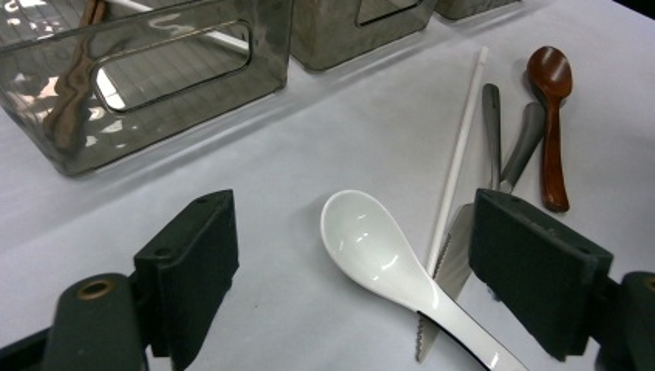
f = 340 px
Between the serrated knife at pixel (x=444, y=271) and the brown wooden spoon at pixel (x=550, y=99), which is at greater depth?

brown wooden spoon

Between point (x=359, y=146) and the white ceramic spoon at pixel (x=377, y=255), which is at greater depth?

point (x=359, y=146)

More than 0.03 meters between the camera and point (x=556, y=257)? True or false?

true

